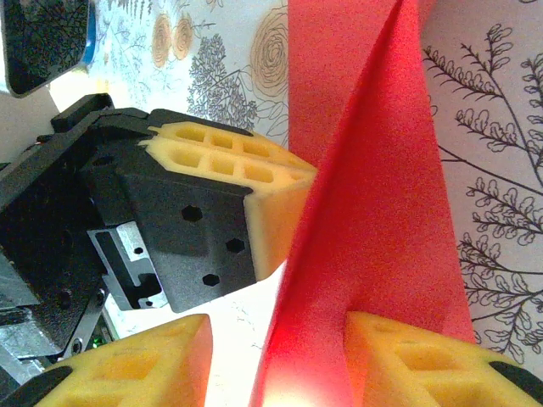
1. Would you say the paper at (373, 212) is less than 3.1 centimetres from the gripper's fingertips? (Y/N)
N
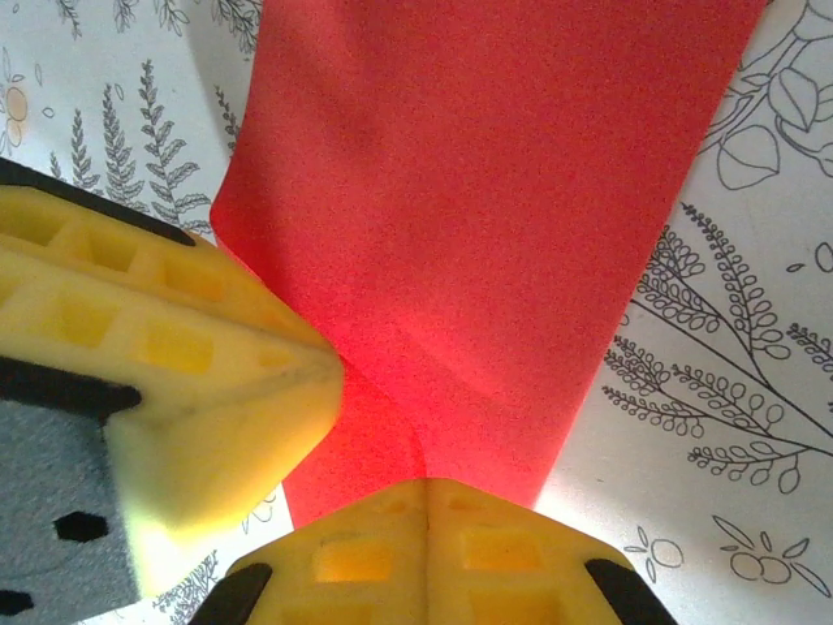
2. Would you say the creased paper at (495, 169) is less than 3 centimetres from the gripper's fingertips? (Y/N)
N
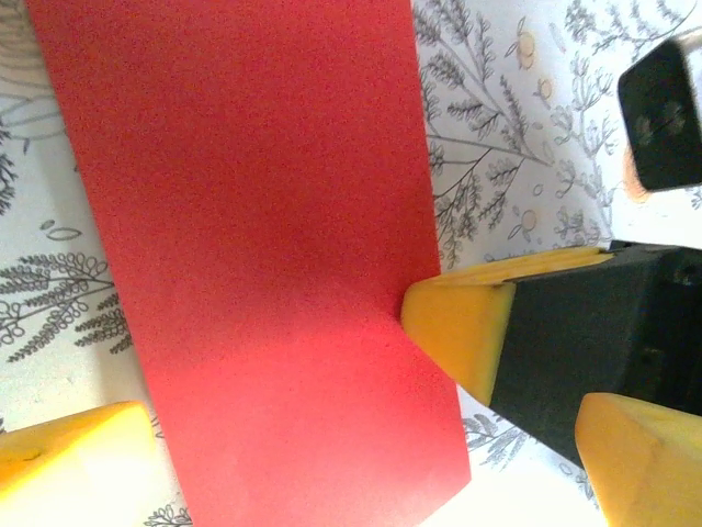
3. Would you say the red paper at (264, 220) is less than 2.4 centimetres from the gripper's fingertips? (Y/N)
N
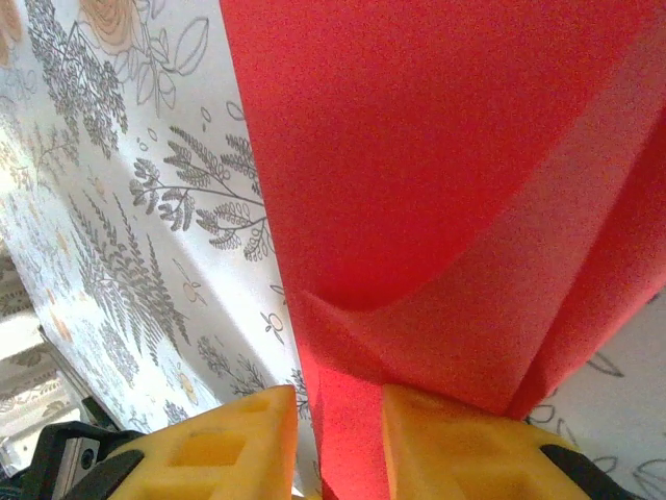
4. Would you say the paper at (416, 157) is less than 8 centimetres from the gripper's fingertips? (Y/N)
Y
